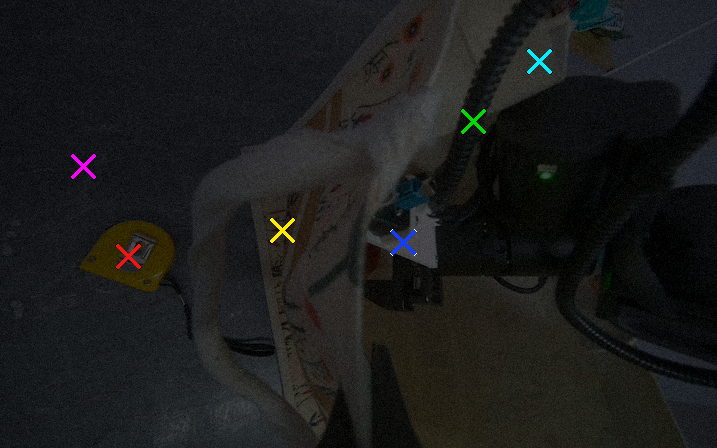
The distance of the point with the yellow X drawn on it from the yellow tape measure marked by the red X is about 144 mm.
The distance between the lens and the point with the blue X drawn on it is 158 mm.
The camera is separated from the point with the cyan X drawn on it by 115 mm.
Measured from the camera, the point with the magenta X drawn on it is 242 mm away.
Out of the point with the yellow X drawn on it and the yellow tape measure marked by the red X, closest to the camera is the yellow tape measure marked by the red X.
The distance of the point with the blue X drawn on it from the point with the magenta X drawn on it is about 312 mm.
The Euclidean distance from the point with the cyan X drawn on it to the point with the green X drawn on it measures 54 mm.
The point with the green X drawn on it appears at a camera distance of 97 mm.
